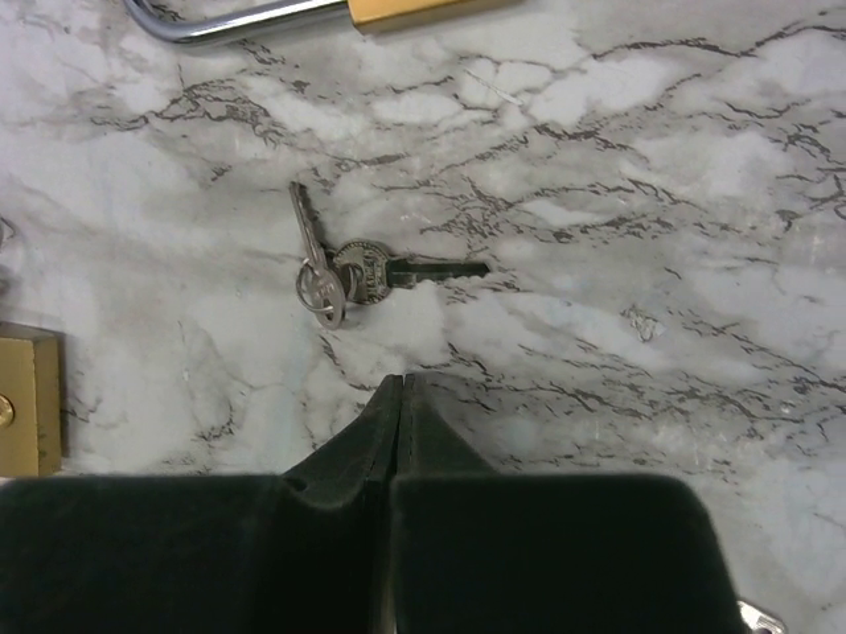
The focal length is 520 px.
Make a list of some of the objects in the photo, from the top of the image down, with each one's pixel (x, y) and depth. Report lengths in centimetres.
silver metal object: [368, 260], 15.2 cm
silver key: [376, 272], 15.2 cm
silver key: [319, 287], 15.5 cm
brass padlock: [29, 375], 16.9 cm

